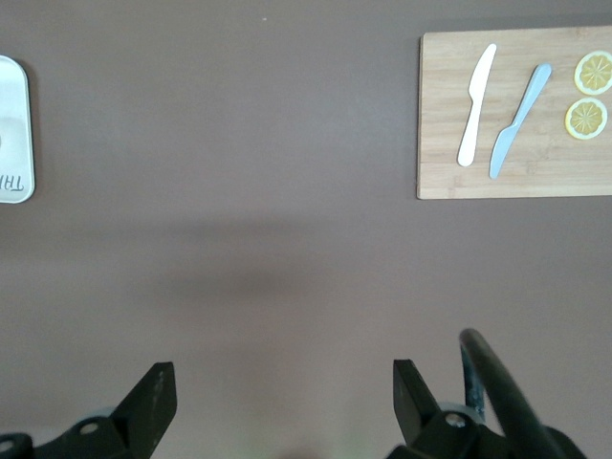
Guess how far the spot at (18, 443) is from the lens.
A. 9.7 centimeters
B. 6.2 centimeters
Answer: A
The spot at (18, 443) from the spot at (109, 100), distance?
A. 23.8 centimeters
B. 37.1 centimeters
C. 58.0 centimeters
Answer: C
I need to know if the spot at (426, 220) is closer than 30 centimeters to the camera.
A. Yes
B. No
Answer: B
